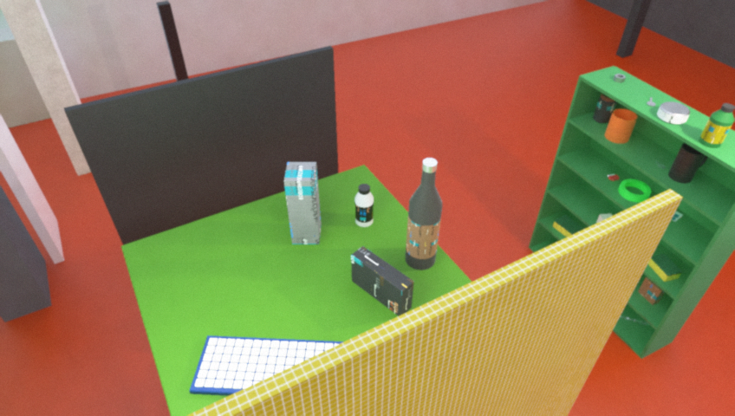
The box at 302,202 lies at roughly four feet from the camera.
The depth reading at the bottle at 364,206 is four feet.
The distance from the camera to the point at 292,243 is four feet.
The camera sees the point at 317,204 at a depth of four feet.
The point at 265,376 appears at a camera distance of three feet.
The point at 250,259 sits four feet from the camera.
